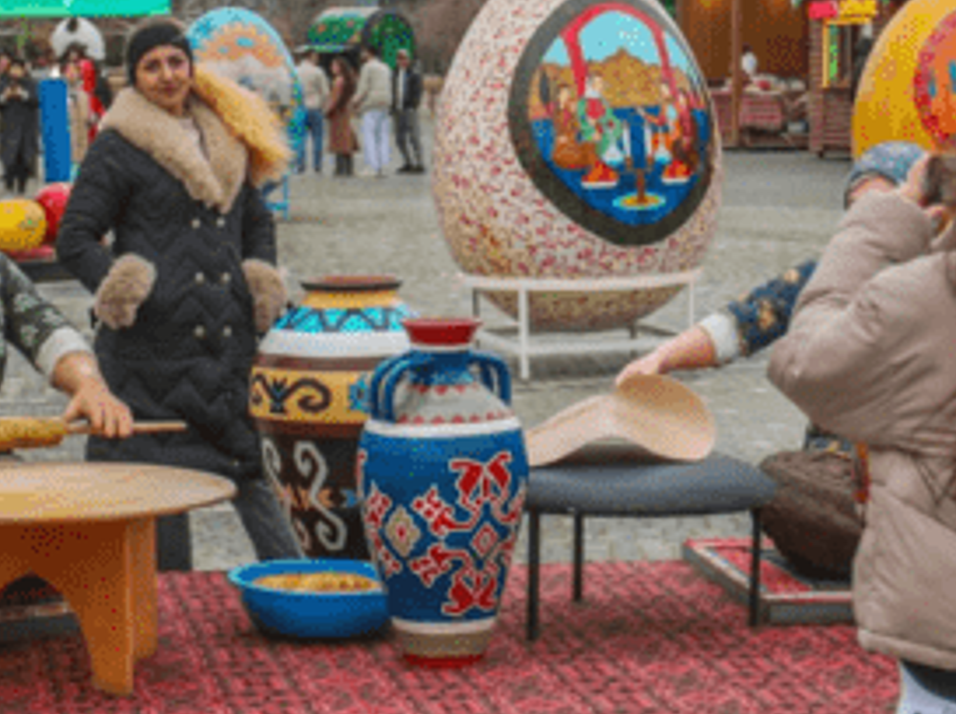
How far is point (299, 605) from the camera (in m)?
5.957
